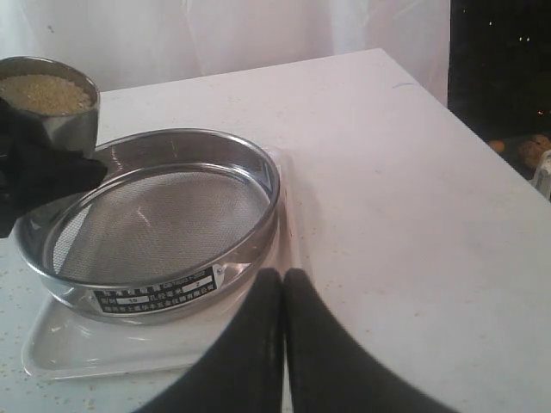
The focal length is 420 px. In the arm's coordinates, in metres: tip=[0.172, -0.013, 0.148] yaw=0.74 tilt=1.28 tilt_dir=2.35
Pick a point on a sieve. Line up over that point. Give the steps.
Sieve: pixel (172, 293)
Where the gripper would land: below the picture
Offset right in the picture ~ -0.082 m
Offset up in the picture ~ 0.112 m
Picture right, in the arm's axes = (cos(yaw), sin(yaw)) = (cos(0.74), sin(0.74)) = (0.738, 0.674)
Picture up, in the arm's axes = (-sin(yaw), cos(yaw)) = (-0.674, 0.738)
Move = offset right * picture right + offset up * picture up = -0.082 * (0.738, 0.674) + 0.112 * (-0.674, 0.738) = (-0.136, 0.027) m
New position = tip + move = (0.172, -0.013) + (-0.136, 0.027) = (0.036, 0.014) m
Length of the move = sqrt((-0.136)**2 + 0.027**2) = 0.139 m
Lined up to begin with (within 0.02 m)? 0.139 >= 0.02, so no
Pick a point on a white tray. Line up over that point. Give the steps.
White tray: pixel (103, 355)
Where the gripper would land: below the picture
Offset right in the picture ~ -0.133 m
Offset up in the picture ~ 0.090 m
Picture right, in the arm's axes = (cos(yaw), sin(yaw)) = (cos(0.74), sin(0.74)) = (0.738, 0.674)
Picture up, in the arm's axes = (-sin(yaw), cos(yaw)) = (-0.674, 0.738)
Move = offset right * picture right + offset up * picture up = -0.133 * (0.738, 0.674) + 0.090 * (-0.674, 0.738) = (-0.159, -0.023) m
New position = tip + move = (0.172, -0.013) + (-0.159, -0.023) = (0.013, -0.036) m
Length of the move = sqrt((-0.159)**2 + (-0.023)**2) = 0.161 m
Lined up to begin with (within 0.02 m)? 0.161 >= 0.02, so no
